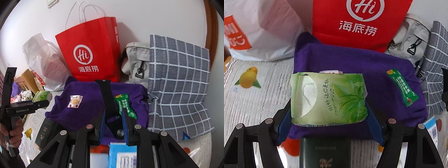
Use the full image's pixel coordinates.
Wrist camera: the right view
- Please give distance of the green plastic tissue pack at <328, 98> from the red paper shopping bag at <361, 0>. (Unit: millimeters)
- 204 mm
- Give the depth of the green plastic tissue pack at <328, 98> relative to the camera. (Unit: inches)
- 3.8 in
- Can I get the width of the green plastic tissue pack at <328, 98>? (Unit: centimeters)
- 4.9 cm
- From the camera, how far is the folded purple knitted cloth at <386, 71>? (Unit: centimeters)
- 29.8 cm
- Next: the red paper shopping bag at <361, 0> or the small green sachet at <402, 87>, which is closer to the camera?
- The red paper shopping bag
